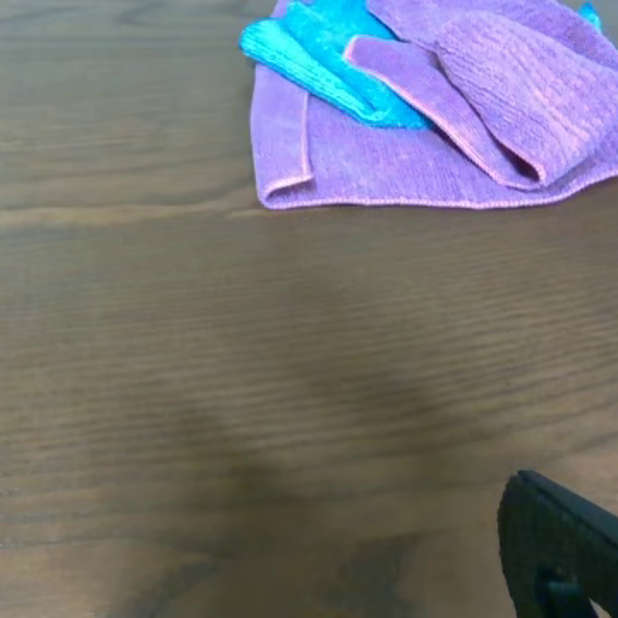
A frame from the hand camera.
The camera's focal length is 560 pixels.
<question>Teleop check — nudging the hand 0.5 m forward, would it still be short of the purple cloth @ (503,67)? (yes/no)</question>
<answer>no</answer>
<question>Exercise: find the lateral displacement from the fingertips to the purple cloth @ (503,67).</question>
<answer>right 16 cm</answer>
